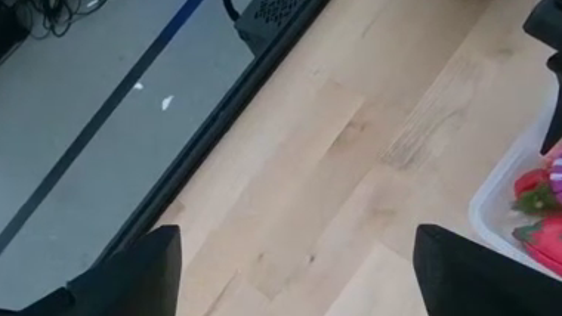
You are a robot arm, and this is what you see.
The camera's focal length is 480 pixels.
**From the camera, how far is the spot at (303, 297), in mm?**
approx. 430 millimeters

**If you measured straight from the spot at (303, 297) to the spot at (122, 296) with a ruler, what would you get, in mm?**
approx. 377 millimeters

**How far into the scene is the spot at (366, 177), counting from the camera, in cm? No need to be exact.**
approx. 46 centimeters

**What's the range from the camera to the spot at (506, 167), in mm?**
approx. 366 millimeters

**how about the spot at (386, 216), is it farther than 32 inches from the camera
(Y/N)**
N

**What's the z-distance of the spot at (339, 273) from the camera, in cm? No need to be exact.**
approx. 43 centimeters

